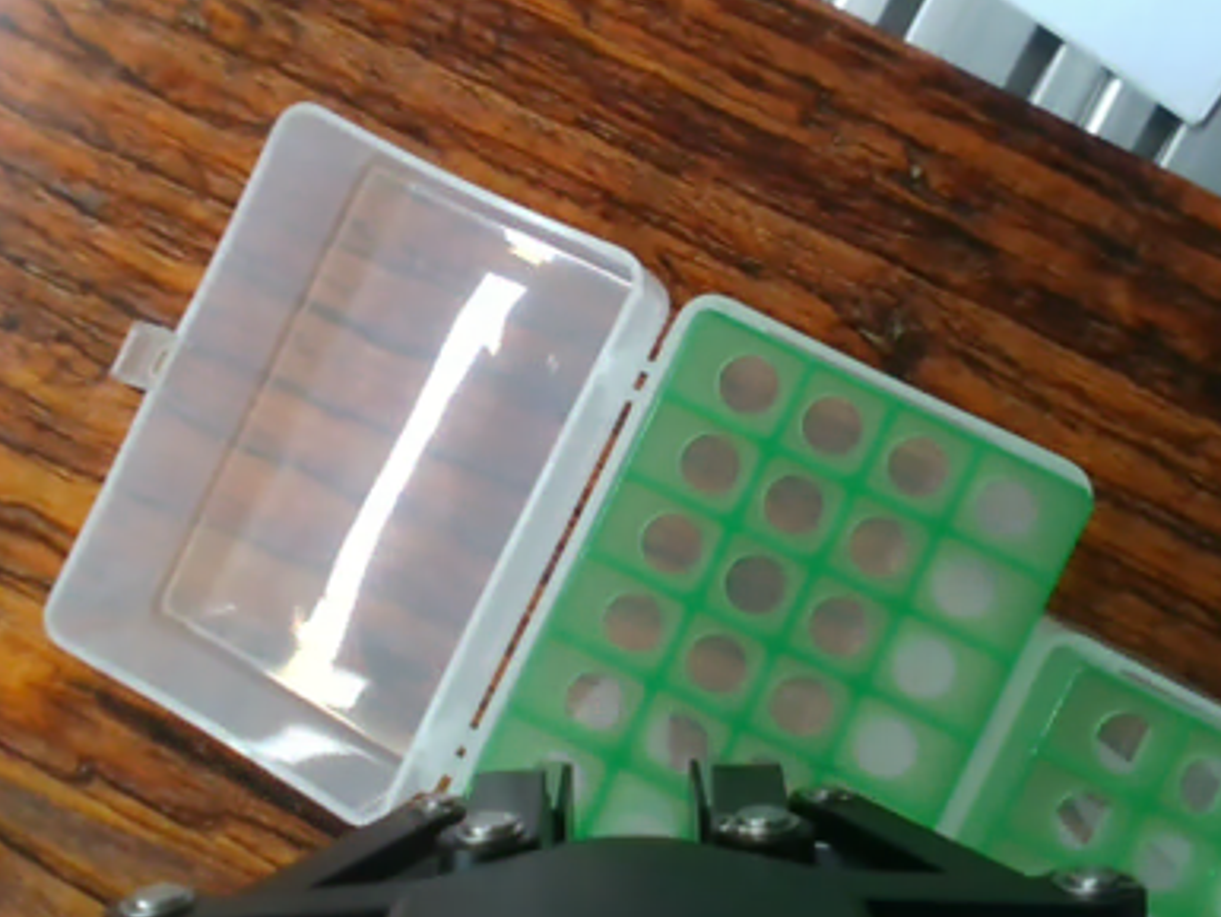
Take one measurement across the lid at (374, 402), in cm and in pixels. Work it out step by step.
Physical span ≈ 16.6 cm
Opposite edges: (213, 731), (479, 190)
Span in the image = √((479 − 213)² + (731 − 190)²) = 603 px
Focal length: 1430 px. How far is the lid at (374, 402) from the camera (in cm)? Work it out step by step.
Distance from the camera = focal length × physical span ÷ span in the image = 1430 × 16.6 ÷ 603 = 39.4 cm
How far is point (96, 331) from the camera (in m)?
0.41
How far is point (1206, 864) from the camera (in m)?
0.27
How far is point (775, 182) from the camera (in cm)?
40.5
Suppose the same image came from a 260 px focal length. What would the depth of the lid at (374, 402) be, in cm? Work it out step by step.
Distance from the camera = focal length × physical span ÷ span in the image = 260 × 16.6 ÷ 603 = 7.2 cm
